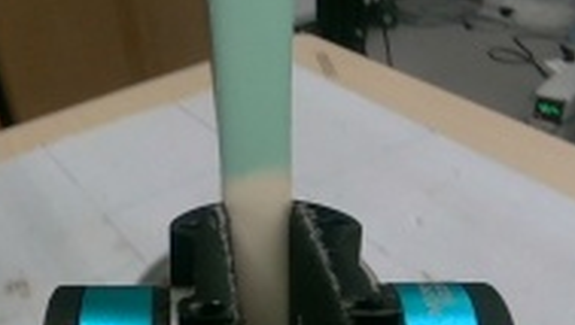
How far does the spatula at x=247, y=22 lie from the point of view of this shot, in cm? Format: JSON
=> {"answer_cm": 9}
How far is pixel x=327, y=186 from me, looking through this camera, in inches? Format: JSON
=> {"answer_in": 19}
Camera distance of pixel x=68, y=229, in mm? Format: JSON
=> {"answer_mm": 449}
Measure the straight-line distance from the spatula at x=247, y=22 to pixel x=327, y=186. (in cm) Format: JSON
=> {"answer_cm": 40}
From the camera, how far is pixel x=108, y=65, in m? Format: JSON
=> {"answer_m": 2.01}
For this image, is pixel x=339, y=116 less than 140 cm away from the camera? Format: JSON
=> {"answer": true}
